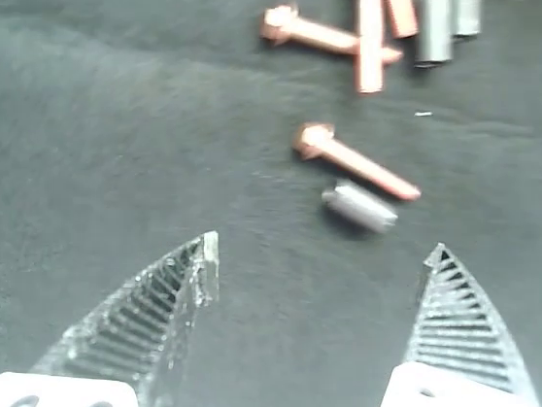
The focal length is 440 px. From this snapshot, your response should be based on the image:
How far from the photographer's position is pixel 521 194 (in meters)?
0.272

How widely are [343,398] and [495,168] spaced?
0.160 metres

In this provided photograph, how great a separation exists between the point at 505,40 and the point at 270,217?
0.171 metres

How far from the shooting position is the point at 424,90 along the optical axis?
0.247 meters

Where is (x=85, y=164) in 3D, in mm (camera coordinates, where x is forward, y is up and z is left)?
(202, 18, 87)

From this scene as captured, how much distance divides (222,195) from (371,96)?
3.80 inches

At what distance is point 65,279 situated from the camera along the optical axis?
0.205 m

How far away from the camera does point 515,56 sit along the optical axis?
0.260m

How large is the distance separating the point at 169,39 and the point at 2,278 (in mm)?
135

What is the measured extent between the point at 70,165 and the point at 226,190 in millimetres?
74

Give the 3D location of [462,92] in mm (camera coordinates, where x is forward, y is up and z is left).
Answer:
(253, 63, -108)

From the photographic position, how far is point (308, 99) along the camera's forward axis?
0.748 ft

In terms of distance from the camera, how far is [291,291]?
0.242m

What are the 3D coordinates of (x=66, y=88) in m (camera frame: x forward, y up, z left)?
(0.197, 0.053, 0.094)

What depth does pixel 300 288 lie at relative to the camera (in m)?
0.243

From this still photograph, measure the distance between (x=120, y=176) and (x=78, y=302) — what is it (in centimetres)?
6.3

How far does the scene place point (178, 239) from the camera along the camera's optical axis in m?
0.217

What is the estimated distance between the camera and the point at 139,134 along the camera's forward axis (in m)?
0.207
